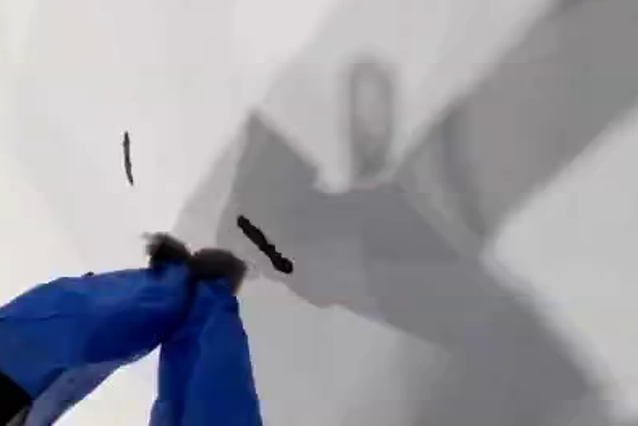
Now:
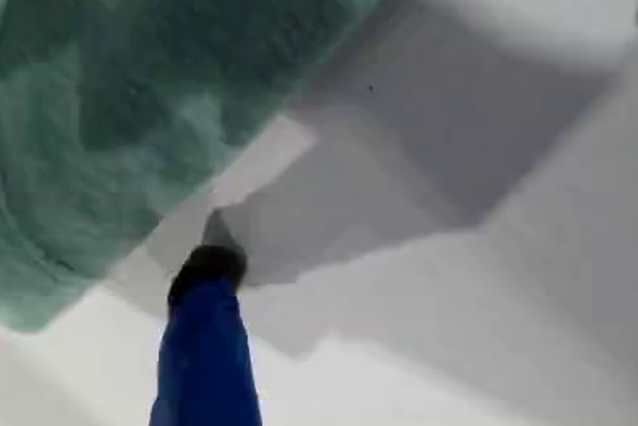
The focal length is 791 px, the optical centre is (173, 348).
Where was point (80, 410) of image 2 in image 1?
out of view
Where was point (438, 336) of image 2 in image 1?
out of view
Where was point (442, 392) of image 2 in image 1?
out of view
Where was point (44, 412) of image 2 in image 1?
out of view
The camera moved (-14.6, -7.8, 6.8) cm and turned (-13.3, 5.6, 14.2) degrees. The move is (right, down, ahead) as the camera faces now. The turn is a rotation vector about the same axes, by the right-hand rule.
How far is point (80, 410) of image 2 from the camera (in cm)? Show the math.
In image 1: out of view, so can't triangulate
Depth ≈ 22.8 cm
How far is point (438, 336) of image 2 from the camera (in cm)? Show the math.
In image 1: out of view, so can't triangulate
Depth ≈ 15.1 cm
